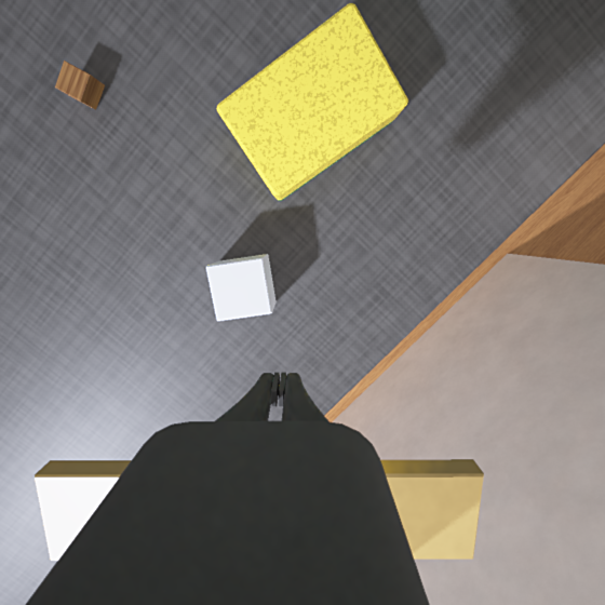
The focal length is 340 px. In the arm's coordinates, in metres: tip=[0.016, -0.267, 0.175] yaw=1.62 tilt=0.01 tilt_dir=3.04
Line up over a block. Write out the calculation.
Block: pixel (242, 287)
Spot straight below the gripper: (289, 314)
Offset right in the picture ≈ -0.031 m
Offset up in the picture ≈ 0.029 m
Picture right, in the arm's axes = (cos(yaw), sin(yaw)) = (cos(1.62), sin(1.62)) = (-0.049, 0.999)
Picture up, in the arm's axes = (-sin(yaw), cos(yaw)) = (-0.999, -0.049)
Move = offset right × picture right + offset up × picture up = -0.031 × (-0.049, 0.999) + 0.029 × (-0.999, -0.049) = (-0.027, -0.032) m
Goal = tip + move = (0.016, -0.267) + (-0.027, -0.032) = (-0.011, -0.299) m
Length of the move = √((-0.027)² + (-0.032)²) = 0.042 m
Already lined up (within 0.02 m)? 0.042 ≥ 0.02, so no
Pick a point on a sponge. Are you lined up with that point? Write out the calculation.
Sponge: pixel (314, 103)
Spot straight below the gripper: (289, 314)
Offset right in the picture ≈ 0.018 m
Offset up in the picture ≈ 0.142 m
Picture right, in the arm's axes = (cos(yaw), sin(yaw)) = (cos(1.62), sin(1.62)) = (-0.049, 0.999)
Picture up, in the arm's axes = (-sin(yaw), cos(yaw)) = (-0.999, -0.049)
Move = offset right × picture right + offset up × picture up = 0.018 × (-0.049, 0.999) + 0.142 × (-0.999, -0.049) = (-0.143, 0.011) m
Goal = tip + move = (0.016, -0.267) + (-0.143, 0.011) = (-0.127, -0.256) m
Length of the move = √((-0.143)² + 0.011²) = 0.143 m
Lined up (within 0.02 m)? 0.143 ≥ 0.02, so no
